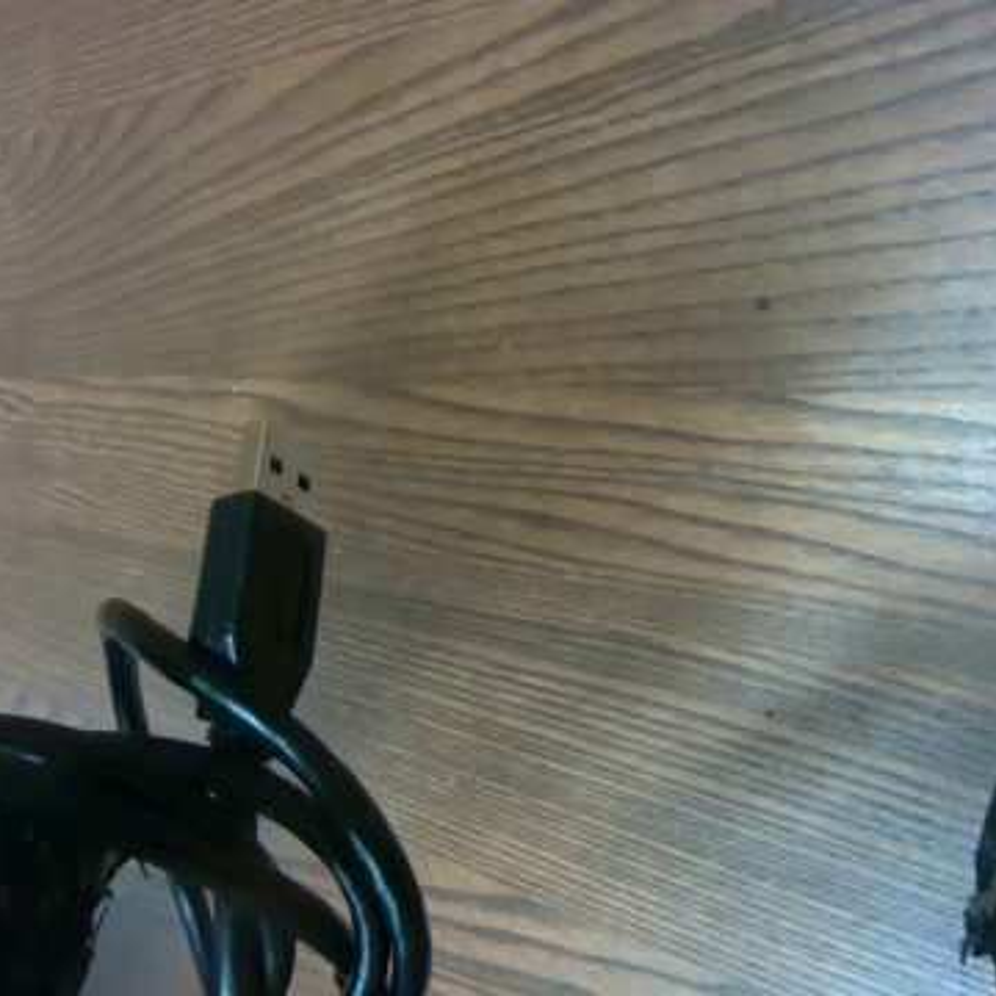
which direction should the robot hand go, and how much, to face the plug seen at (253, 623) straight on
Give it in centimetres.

4 left, 1 up

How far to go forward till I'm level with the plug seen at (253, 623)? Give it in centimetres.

3

